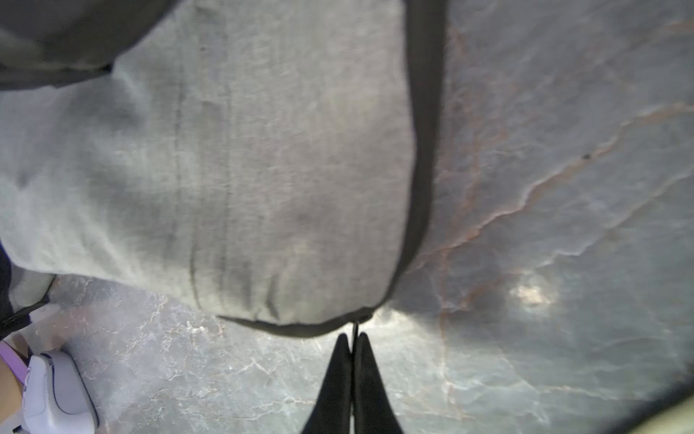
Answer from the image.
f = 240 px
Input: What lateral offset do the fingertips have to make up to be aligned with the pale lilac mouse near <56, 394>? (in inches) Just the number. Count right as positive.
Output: -12.2
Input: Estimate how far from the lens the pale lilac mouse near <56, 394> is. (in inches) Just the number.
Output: 10.2
